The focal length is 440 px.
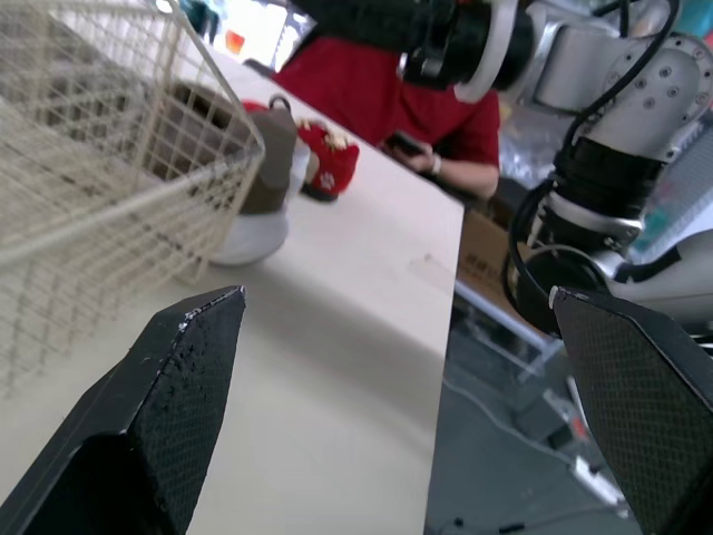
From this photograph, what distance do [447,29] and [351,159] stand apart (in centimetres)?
22.6

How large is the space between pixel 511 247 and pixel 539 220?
0.091ft

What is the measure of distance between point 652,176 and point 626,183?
0.59 inches

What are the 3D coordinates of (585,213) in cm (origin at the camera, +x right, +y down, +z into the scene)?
(15.2, -3.6, 29.4)

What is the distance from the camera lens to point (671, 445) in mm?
63

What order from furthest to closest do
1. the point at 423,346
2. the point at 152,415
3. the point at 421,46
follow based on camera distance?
the point at 423,346 > the point at 421,46 > the point at 152,415

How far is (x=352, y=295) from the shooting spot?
35.4 centimetres

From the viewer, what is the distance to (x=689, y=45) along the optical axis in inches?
9.67

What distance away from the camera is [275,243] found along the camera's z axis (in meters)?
0.333

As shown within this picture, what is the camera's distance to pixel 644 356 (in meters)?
0.070

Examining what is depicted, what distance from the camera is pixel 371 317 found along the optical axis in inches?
13.62

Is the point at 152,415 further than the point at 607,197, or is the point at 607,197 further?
the point at 607,197

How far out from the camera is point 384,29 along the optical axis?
0.240 metres

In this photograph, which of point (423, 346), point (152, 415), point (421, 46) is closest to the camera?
point (152, 415)

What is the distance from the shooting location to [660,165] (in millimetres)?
272

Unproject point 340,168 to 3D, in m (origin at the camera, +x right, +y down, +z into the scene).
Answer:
(-0.019, -0.103, 0.463)

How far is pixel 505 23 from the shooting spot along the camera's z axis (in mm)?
258

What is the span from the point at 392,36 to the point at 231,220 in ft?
0.455

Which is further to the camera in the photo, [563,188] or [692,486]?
[563,188]

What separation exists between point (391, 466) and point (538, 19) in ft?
0.930

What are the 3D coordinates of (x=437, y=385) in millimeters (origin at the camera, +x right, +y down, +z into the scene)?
(58, 87, 325)

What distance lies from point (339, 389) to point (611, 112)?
0.785 feet

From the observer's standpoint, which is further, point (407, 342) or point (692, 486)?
point (407, 342)
